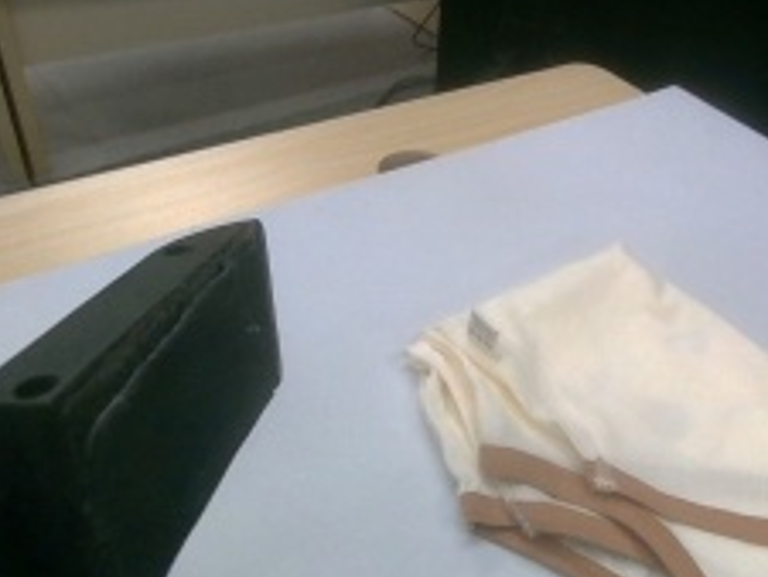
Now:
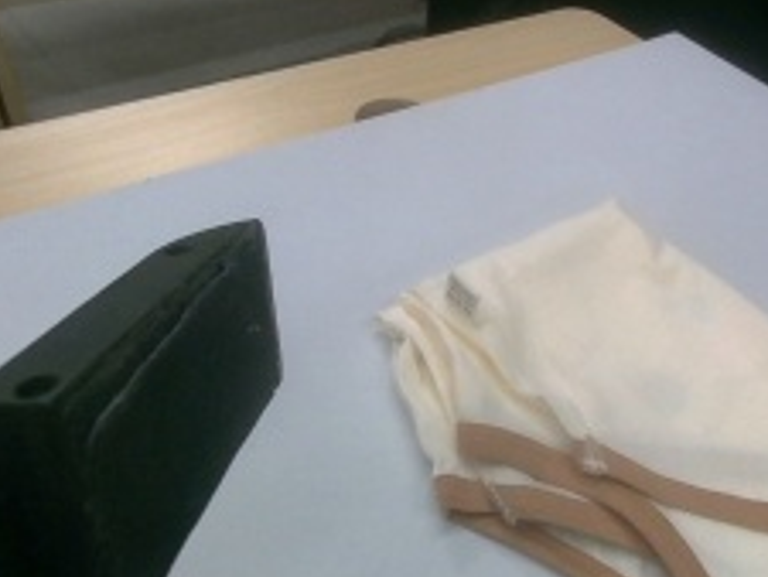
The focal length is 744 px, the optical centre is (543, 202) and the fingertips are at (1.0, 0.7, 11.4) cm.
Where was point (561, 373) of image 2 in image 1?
[573, 401]
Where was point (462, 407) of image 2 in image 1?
[484, 432]
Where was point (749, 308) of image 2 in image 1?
[745, 342]
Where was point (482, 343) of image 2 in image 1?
[502, 374]
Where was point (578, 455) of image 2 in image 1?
[590, 475]
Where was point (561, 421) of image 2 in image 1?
[574, 445]
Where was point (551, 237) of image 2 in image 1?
[562, 278]
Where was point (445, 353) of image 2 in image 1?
[468, 383]
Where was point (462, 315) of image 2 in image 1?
[483, 349]
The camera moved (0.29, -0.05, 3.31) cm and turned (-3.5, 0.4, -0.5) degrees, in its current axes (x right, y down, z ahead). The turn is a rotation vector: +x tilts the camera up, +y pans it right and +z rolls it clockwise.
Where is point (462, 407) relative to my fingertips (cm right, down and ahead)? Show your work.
Match in image 1: (484, 432)
Lens distortion: small
Without the rotation = (484, 432) rotated by (3.5, -0.4, 0.5) degrees = (478, 383)
Disparity in y = 383 - 407 = -24 px
Pixels from centre = 383 - 202 = 181 px
Depth = (focal length * move down - pixels from centre * move ahead) / disparity = (744 * (-0.05) - 181 * 3.31) / (-24) = (-37.2 - 599.11) / (-24) = -636.31 / (-24) = 26.5 cm
Right of the camera = (x - centre x) * depth / focal length = (462 - 543) * 26.5 / 744 = -2.9 cm
Down from the camera = (y - centre y) * depth / focal length = (407 - 202) * 26.5 / 744 = 7.3 cm
Offset = (right, down, depth) - fingertips = (-2.9, 7.3, 26.5) - (1.0, 0.7, 11.4) = (-3.9, 6.6, 15.1) cm
Would closing now pinch that exact spot? no
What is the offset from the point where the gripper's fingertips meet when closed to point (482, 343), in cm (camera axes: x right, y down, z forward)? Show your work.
Match in image 1: (502, 374)
Lens distortion: small, but there's too little parallax to triangulate reliably
Depth by eye ~ 28.9 cm
Right of the camera = (x - centre x) * depth / focal length = (482 - 543) * 28.9 / 744 = -2.4 cm
Down from the camera = (y - centre y) * depth / focal length = (343 - 202) * 28.9 / 744 = 5.5 cm
Offset = (right, down, depth) - fingertips = (-2.4, 5.5, 28.9) - (1.0, 0.7, 11.4) = (-3.4, 4.8, 17.5) cm
Would closing now pinch that exact spot? no
